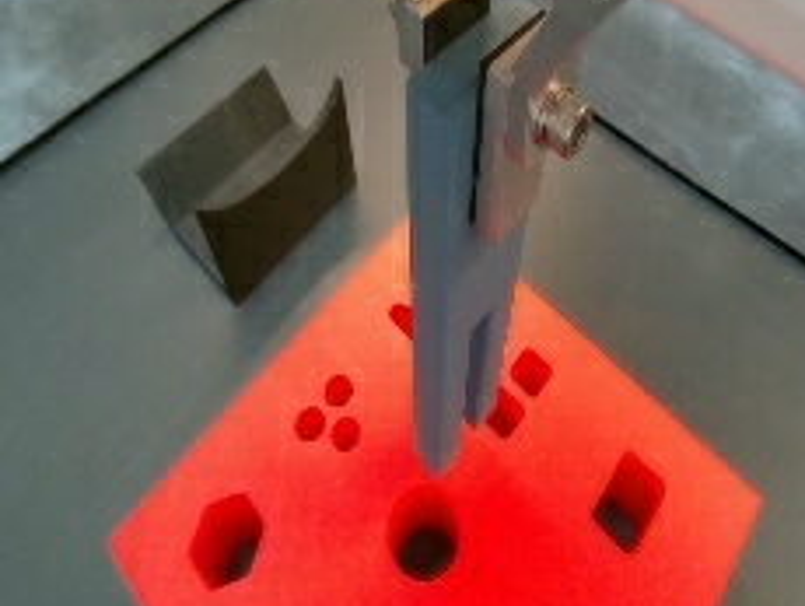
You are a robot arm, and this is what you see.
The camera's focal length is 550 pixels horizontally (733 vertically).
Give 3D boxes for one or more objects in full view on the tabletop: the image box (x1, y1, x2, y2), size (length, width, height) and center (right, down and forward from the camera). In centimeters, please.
1. dark gray curved block: [140, 70, 357, 301], [11.7, 10.8, 6.4], [-11.4, -8.0, 40.9] cm

